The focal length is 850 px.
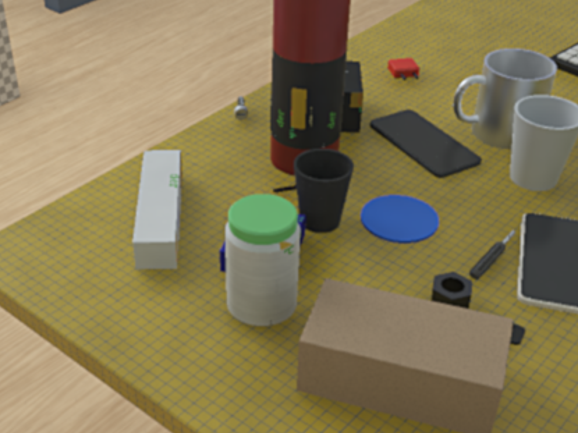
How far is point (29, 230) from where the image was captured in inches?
37.97

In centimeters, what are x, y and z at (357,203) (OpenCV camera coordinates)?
(8.1, -1.5, 102.5)

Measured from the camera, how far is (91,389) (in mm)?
2007

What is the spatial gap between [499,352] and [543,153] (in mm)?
358

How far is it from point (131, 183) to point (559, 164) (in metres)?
0.516

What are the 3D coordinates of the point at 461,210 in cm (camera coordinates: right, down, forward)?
(20.3, -0.6, 101.9)

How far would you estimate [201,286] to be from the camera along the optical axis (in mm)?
896

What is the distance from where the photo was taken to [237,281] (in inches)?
32.23

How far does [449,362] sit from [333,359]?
0.323 ft

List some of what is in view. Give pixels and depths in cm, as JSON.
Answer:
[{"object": "nut", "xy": [451, 290], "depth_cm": 89.8}, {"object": "mug", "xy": [504, 92], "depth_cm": 109.1}, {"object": "jar", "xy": [262, 259], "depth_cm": 79.1}, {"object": "box", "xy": [405, 357], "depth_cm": 73.1}]

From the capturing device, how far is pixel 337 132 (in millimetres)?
1057

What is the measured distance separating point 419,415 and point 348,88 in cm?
51.3

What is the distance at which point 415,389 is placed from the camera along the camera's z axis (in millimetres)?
735

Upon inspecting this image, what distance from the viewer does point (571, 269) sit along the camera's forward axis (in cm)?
92.4

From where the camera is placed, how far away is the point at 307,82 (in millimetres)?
991
